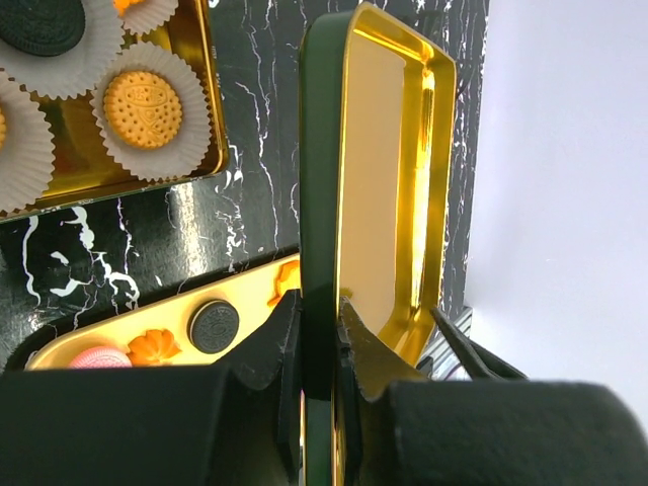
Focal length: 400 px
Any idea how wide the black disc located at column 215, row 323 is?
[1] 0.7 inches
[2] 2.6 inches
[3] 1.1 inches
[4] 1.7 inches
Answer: 4
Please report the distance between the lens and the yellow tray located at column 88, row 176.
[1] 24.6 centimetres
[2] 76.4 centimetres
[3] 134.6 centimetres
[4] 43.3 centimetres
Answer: 1
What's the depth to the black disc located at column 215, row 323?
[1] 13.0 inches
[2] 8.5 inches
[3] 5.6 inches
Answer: 1
